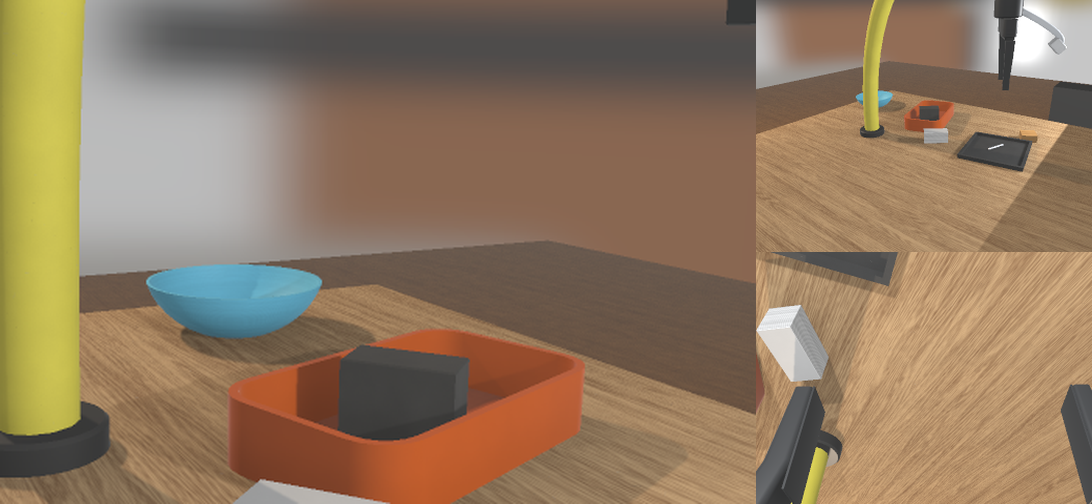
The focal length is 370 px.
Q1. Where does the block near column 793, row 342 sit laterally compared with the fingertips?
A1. left: 16.2 centimetres

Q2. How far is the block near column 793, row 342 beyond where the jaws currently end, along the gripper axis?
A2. 21.1 centimetres

